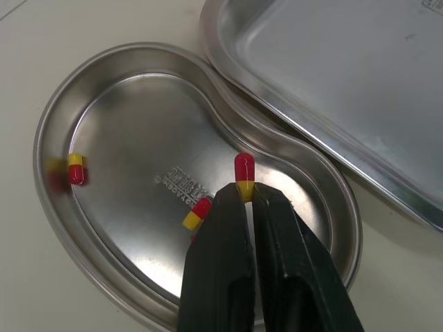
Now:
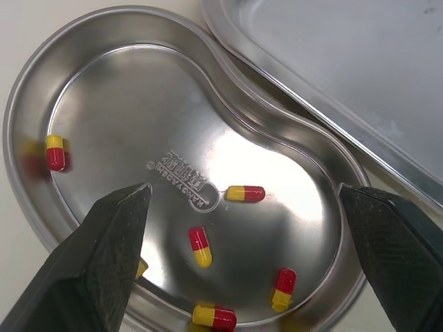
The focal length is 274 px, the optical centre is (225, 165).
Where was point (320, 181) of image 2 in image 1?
[310, 192]
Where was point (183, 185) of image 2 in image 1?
[187, 197]
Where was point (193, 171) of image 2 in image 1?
[195, 184]
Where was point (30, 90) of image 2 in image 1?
[56, 115]
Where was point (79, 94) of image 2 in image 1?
[97, 118]
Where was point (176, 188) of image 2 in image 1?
[181, 199]
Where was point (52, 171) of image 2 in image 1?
[72, 185]
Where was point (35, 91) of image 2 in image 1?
[60, 116]
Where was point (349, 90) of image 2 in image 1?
[337, 110]
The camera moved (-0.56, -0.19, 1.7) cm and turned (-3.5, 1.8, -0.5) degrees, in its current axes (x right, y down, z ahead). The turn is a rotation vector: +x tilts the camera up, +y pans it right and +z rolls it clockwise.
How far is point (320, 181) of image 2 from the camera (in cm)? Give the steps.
Same point in image 1: (310, 192)
Lens distortion: small
Corrected for the turn = (310, 192) rotated by (3.5, -1.8, 0.5) degrees = (300, 176)
Shift in x = 300 - 320 = -20 px
Pixels from centre = 300 - 225 = 75 px
Depth = (focal length × move right - pixels from centre × move ahead) / shift = (274 × (-0.56) - 75 × 1.7) / (-20) = (-153.44 - 127.5) / (-20) = -280.94 / (-20) = 14.0 cm
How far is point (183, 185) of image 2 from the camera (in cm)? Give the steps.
Same point in image 1: (187, 197)
Lens distortion: small
Corrected for the turn = (187, 197) rotated by (3.5, -1.8, 0.5) degrees = (178, 180)
Shift in x = 178 - 183 = -5 px, too small to triangulate
Estimated depth ≈ 14.0 cm
